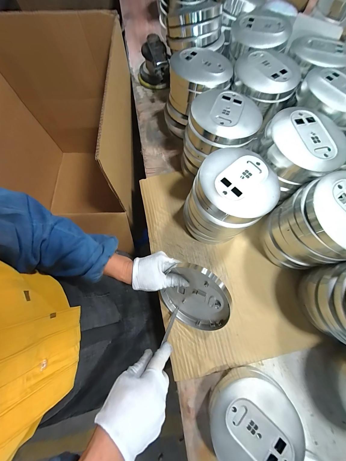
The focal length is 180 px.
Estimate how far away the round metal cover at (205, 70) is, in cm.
39.5
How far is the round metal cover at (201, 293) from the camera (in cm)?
34.2
